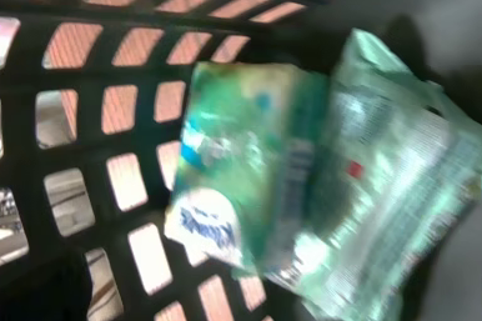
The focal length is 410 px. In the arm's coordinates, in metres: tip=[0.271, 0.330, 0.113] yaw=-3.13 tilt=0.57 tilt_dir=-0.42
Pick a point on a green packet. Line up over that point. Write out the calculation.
Green packet: pixel (257, 103)
Where the gripper would land: (369, 189)
Error right in the picture ~ -0.036 m
Error up in the picture ~ 0.031 m
Picture right, in the arm's axes = (cos(yaw), sin(yaw)) = (cos(-3.13), sin(-3.13)) = (-1.000, -0.012)
Picture up, in the arm's axes = (-sin(yaw), cos(yaw)) = (0.012, -1.000)
Move = error right * picture right + error up * picture up = -0.036 * (-1.000, -0.012) + 0.031 * (0.012, -1.000) = (0.036, -0.031) m
Goal = tip + move = (0.271, 0.330) + (0.036, -0.031) = (0.307, 0.299) m
Distance to move = sqrt(0.036**2 + (-0.031)**2) = 0.048 m
Lined up to begin with (within 0.02 m)? 0.048 >= 0.02, so no
